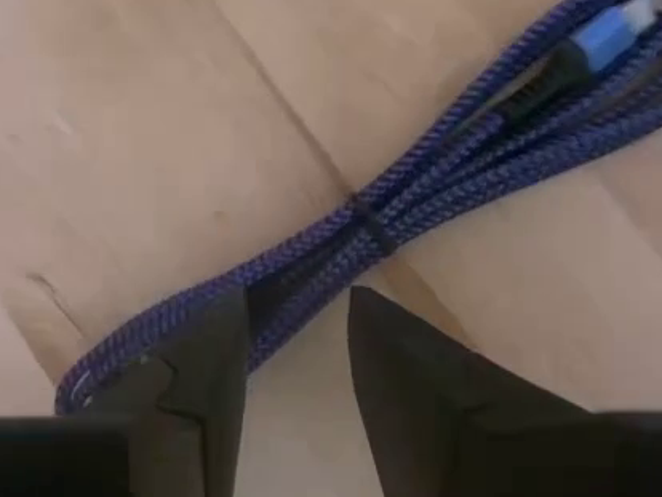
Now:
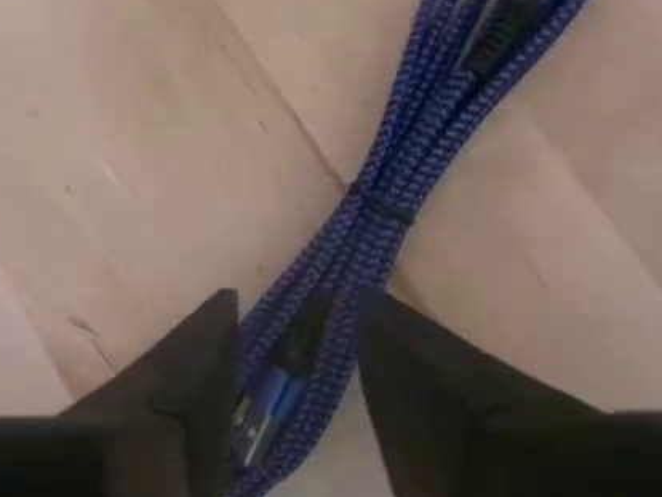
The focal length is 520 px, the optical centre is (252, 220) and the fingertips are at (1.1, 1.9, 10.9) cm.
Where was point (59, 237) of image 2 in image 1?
[11, 191]
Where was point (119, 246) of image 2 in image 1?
[73, 199]
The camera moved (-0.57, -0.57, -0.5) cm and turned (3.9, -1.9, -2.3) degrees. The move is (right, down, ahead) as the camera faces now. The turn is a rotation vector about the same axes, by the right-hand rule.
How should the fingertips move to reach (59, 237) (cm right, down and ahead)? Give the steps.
Same point in image 1: (11, 191)
Lens distortion: small
With the camera's turn undone = (11, 191) rotated by (-3.9, 1.9, 2.3) degrees = (33, 217)
Disparity in x = 33 - 59 = -26 px
Pixels from centre = 33 - 252 = -219 px
Depth = (focal length * move right - pixels from centre * move ahead) / disparity = (520 * (-0.57) - (-219) * (-0.5)) / (-26) = (-296.4 - 109.5) / (-26) = -405.9 / (-26) = 15.6 cm
Right of the camera = (x - centre x) * depth / focal length = (59 - 252) * 15.6 / 520 = -5.8 cm
Down from the camera = (y - centre y) * depth / focal length = (237 - 220) * 15.6 / 520 = 0.5 cm
Offset = (right, down, depth) - fingertips = (-5.8, 0.5, 15.6) - (1.1, 1.9, 10.9) = (-6.9, -1.4, 4.7) cm
Between the fingers? no
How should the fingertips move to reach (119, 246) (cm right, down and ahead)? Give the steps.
Same point in image 1: (73, 199)
Lens distortion: small
With the camera's turn undone = (73, 199) rotated by (-3.9, 1.9, 2.3) degrees = (92, 228)
Disparity in x = 92 - 119 = -27 px
Pixels from centre = 92 - 252 = -160 px
Depth = (focal length * move right - pixels from centre * move ahead) / disparity = (520 * (-0.57) - (-160) * (-0.5)) / (-27) = (-296.4 - 80) / (-27) = -376.4 / (-27) = 13.9 cm
Right of the camera = (x - centre x) * depth / focal length = (119 - 252) * 13.9 / 520 = -3.6 cm
Down from the camera = (y - centre y) * depth / focal length = (246 - 220) * 13.9 / 520 = 0.7 cm
Offset = (right, down, depth) - fingertips = (-3.6, 0.7, 13.9) - (1.1, 1.9, 10.9) = (-4.7, -1.2, 3.0) cm
Between the fingers? no
